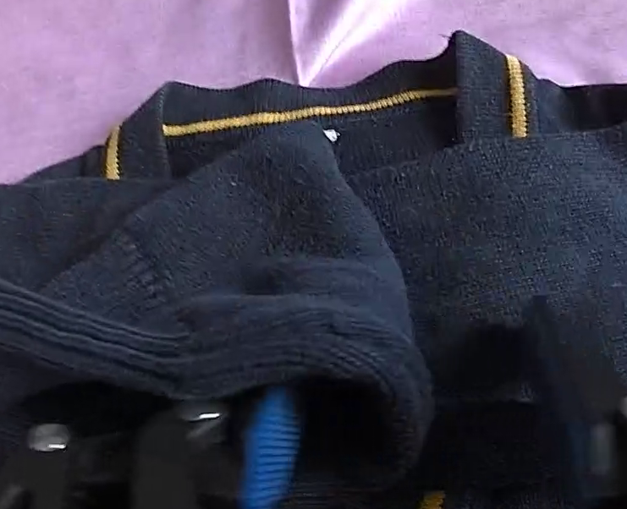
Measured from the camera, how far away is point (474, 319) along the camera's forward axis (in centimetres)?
12.4

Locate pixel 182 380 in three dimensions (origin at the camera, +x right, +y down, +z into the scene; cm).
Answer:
(-2.6, 2.4, 9.6)

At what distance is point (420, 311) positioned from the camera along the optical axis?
0.129 m

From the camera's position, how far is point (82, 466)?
7.5 centimetres

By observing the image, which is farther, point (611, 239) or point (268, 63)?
point (268, 63)

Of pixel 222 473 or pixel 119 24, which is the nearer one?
pixel 222 473

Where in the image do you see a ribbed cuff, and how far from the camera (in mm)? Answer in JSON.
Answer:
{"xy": [86, 328], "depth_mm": 100}

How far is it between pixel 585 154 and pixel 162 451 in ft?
0.476

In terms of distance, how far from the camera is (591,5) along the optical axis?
20.3cm

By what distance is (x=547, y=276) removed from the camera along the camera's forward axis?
125 millimetres

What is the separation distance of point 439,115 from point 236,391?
126 millimetres

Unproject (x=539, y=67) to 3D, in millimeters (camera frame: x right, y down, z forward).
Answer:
(93, -78, 193)

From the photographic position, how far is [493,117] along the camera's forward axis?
0.164 meters

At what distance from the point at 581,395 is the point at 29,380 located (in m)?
0.115

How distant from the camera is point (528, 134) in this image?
0.522 feet

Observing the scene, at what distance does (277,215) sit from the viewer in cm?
13.1

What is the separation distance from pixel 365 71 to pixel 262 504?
0.173 m

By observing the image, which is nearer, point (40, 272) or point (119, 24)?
point (40, 272)
